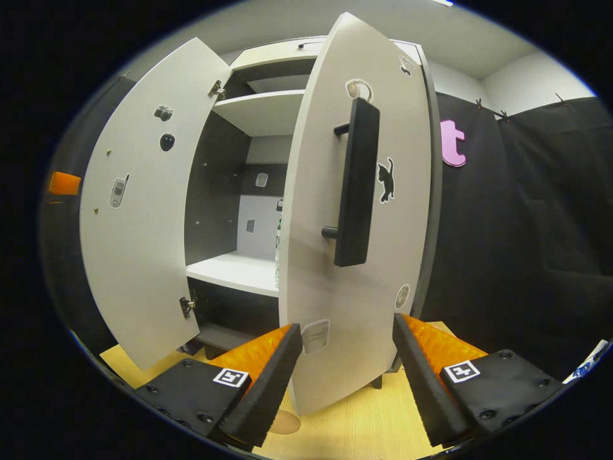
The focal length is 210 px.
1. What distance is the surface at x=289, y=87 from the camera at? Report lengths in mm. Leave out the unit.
524
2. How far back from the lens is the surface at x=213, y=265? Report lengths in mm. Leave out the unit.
480
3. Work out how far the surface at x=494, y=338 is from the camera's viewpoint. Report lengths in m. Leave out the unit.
0.571
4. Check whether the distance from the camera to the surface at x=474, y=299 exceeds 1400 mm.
no
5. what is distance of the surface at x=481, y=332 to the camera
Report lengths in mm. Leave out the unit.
676
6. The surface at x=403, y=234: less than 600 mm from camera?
yes
